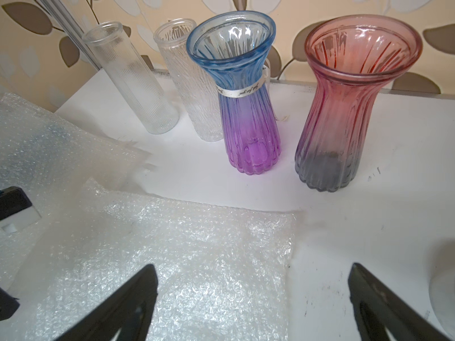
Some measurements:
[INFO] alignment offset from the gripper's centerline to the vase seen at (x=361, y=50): 0.122 meters right / 0.102 meters up
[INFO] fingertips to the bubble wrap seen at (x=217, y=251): 0.229 meters
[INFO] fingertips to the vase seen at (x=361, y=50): 0.239 meters
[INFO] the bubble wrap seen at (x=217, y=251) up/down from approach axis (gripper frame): 0.161 meters down
